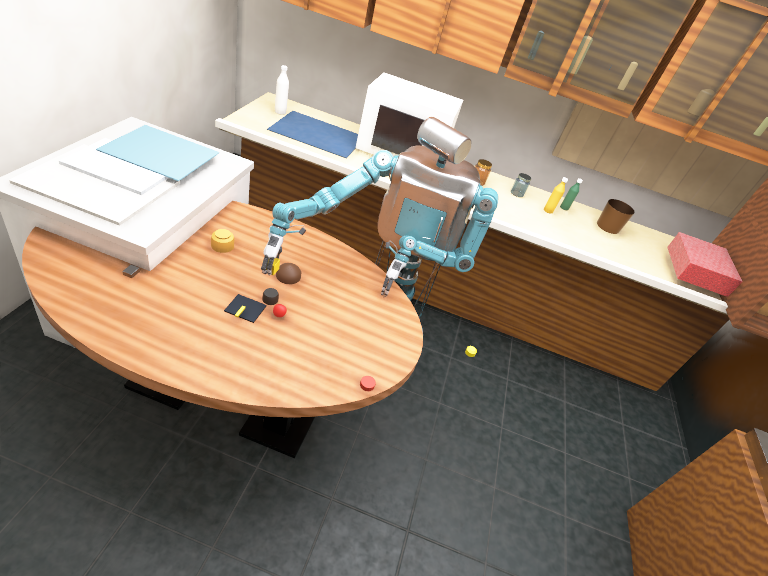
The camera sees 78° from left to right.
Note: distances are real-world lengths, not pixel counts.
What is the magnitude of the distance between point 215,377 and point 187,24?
255.5cm

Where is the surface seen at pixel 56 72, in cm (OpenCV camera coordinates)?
(-158.0, -104.0, 229.7)

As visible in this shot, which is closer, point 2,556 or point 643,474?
point 2,556

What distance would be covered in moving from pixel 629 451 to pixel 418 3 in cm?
281.9

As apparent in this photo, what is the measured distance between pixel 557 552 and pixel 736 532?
30.50 inches

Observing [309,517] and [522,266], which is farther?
[522,266]

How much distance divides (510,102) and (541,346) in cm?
173.2

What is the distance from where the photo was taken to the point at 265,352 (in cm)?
178.3

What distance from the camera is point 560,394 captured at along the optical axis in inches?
119.79

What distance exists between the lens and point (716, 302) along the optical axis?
246.3cm

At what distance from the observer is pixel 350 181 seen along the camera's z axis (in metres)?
2.048

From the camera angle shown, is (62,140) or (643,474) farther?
(643,474)

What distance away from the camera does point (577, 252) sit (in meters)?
2.517

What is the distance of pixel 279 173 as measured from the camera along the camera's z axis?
3006 mm

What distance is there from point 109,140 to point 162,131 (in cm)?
25.5

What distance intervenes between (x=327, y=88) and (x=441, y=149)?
2.186 meters

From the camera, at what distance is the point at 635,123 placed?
3.167 meters

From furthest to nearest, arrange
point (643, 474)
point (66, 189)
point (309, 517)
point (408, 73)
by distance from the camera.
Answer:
1. point (408, 73)
2. point (643, 474)
3. point (309, 517)
4. point (66, 189)

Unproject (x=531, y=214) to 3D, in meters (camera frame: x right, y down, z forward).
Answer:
(0.852, -0.424, 2.749)

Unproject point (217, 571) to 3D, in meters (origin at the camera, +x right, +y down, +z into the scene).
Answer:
(-0.667, 1.135, 1.907)

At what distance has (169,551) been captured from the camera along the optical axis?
1919 mm

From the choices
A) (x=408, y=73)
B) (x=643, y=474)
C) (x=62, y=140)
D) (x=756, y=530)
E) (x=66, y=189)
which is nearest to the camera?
(x=756, y=530)

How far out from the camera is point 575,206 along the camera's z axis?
9.708 ft
